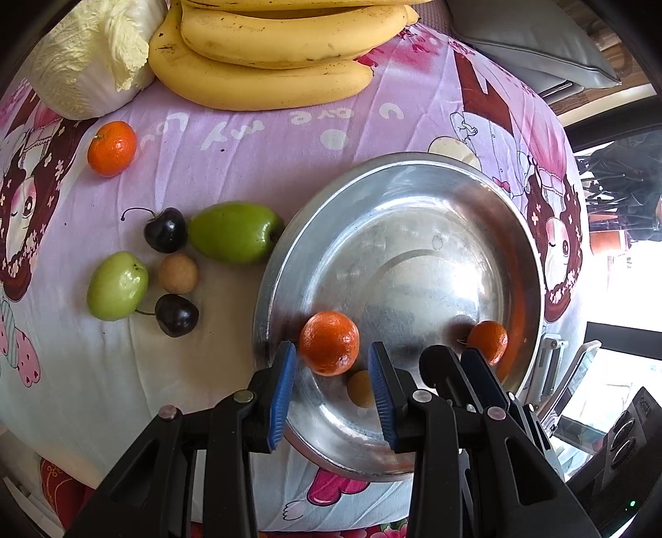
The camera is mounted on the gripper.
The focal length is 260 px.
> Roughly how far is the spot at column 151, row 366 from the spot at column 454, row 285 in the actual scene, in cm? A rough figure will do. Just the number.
23
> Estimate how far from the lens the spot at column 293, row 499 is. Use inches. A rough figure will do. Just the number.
6
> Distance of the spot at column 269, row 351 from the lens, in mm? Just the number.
127
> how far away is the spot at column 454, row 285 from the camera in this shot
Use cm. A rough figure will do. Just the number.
18
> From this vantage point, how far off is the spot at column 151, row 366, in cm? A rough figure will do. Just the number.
14
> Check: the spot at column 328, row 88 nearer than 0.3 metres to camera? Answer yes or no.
yes
